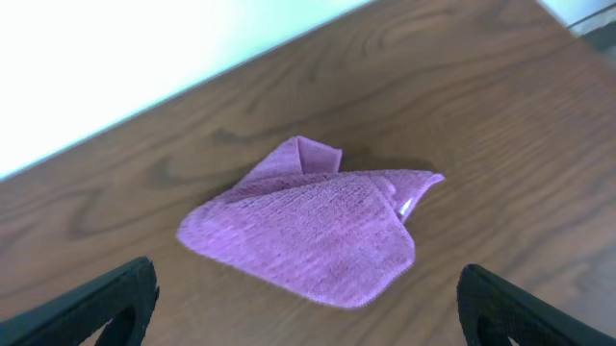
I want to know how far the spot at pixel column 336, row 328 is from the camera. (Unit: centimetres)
Its depth is about 26.0 cm.

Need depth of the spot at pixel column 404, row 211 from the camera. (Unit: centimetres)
28.1 cm or so.

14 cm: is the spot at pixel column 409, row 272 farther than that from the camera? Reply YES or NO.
YES

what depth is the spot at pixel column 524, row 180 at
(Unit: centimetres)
It's about 28.4 cm away.

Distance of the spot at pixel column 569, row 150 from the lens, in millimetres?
289 mm.

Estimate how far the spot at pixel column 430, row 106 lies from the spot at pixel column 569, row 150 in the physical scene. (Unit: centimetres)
Roughly 13.1 cm in a straight line.

